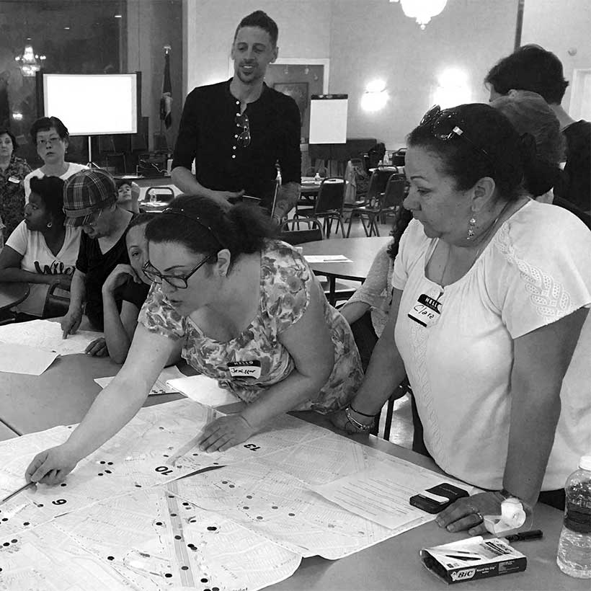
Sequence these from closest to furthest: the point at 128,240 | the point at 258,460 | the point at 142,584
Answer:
the point at 142,584
the point at 258,460
the point at 128,240

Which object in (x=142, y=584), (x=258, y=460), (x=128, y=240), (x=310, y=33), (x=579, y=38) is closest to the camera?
(x=142, y=584)

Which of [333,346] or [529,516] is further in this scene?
[333,346]

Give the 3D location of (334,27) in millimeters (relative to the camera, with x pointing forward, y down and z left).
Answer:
(11500, -4107, -591)

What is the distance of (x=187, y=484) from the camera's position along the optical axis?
1.50 meters

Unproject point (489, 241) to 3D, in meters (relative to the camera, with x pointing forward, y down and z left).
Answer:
(1.47, -0.11, -0.38)

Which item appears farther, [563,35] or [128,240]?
[563,35]

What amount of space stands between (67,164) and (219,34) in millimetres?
5772

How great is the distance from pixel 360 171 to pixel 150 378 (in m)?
8.97

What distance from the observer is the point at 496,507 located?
1.37 metres

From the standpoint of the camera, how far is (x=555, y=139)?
61.8 inches

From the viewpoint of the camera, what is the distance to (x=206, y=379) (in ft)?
7.07

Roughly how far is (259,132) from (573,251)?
2014mm

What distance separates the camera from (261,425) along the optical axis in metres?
1.76

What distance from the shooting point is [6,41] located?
7.96 m

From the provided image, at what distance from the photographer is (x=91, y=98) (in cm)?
777

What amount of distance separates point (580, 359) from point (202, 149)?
2.17m

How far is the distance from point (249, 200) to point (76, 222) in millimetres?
761

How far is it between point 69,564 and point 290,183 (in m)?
2.24

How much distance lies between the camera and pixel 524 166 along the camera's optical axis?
1.50 meters

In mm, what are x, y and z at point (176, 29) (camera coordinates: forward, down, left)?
(9109, -3227, 1449)

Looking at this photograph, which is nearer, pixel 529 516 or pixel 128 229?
pixel 529 516

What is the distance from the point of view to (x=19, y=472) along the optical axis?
155 cm
